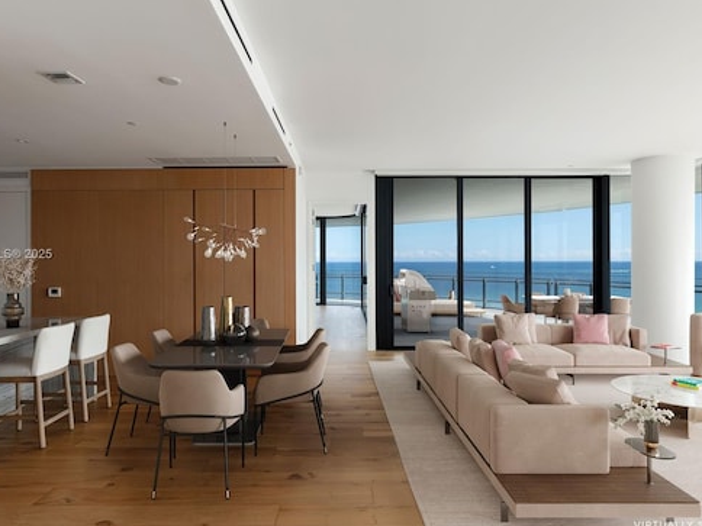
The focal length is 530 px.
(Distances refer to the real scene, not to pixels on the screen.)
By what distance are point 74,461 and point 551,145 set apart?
233 inches

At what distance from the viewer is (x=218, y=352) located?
4.25m

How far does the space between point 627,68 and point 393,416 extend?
3361 millimetres

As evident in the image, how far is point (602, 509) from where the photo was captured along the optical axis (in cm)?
266

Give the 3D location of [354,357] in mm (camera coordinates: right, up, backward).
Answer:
(44, -1363, -7775)

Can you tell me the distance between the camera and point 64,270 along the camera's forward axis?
6509mm

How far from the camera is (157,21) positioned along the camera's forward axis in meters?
2.54

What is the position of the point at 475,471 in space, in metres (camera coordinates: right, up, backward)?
(0.83, -1.41, -3.67)

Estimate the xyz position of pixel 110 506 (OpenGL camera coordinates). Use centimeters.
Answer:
(-142, -144, -313)

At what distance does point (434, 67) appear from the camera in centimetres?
371

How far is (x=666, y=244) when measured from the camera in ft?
23.4

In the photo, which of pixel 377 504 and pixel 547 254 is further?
pixel 547 254

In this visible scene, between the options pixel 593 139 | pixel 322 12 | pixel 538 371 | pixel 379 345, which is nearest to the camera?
pixel 322 12

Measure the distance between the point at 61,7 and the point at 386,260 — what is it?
6.41m

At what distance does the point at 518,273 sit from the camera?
8.51 meters

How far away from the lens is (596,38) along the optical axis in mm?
3280

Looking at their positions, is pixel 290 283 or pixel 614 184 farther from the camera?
pixel 614 184

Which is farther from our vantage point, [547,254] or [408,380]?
[547,254]

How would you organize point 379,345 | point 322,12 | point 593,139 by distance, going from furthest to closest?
1. point 379,345
2. point 593,139
3. point 322,12

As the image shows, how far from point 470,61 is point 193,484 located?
3.35 m

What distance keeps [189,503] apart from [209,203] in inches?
162

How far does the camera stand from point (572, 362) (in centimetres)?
600

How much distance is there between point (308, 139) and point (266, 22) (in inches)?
118
